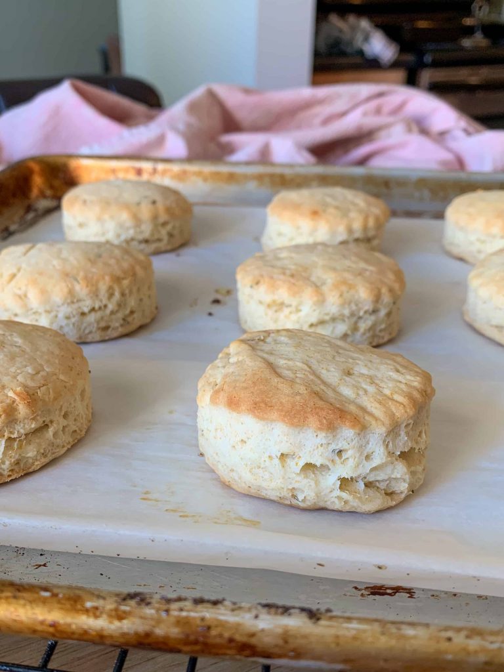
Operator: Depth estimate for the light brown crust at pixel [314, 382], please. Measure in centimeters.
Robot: Approximately 31.2 centimeters.
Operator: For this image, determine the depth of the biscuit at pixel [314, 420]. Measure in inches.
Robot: Approximately 11.6 inches.
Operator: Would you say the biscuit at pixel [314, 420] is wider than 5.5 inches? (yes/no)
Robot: No.
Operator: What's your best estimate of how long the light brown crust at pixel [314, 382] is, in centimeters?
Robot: Approximately 6.5 centimeters.
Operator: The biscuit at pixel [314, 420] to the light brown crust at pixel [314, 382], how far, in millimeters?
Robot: Approximately 20 millimeters.
